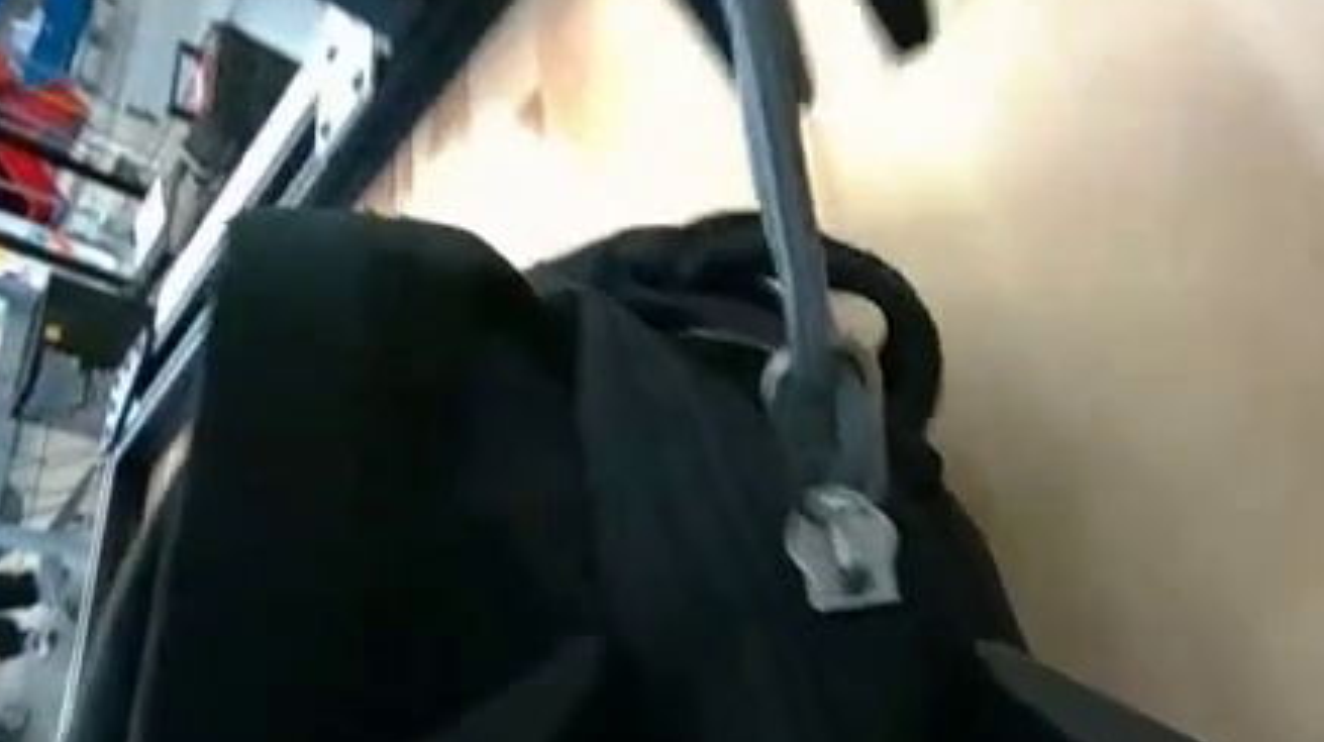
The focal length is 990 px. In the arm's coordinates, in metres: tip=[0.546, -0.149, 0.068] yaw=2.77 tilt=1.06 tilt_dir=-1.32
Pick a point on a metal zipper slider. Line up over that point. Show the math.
Metal zipper slider: pixel (840, 540)
Going straight down, the gripper lands at: (800, 681)
Error right in the image ≈ 0.016 m
Error up in the image ≈ 0.008 m
Image right, in the arm's axes = (cos(yaw), sin(yaw)) = (cos(2.77), sin(2.77)) = (-0.932, 0.363)
Image up, in the arm's axes = (-sin(yaw), cos(yaw)) = (-0.363, -0.932)
Move = error right * image right + error up * image up = 0.016 * (-0.932, 0.363) + 0.008 * (-0.363, -0.932) = (-0.018, -0.002) m
Goal = tip + move = (0.546, -0.149) + (-0.018, -0.002) = (0.528, -0.151) m
Length of the move = sqrt((-0.018)^2 + (-0.002)^2) = 0.018 m
Lined up already (within 0.02 m)? 0.018 < 0.02, so yes
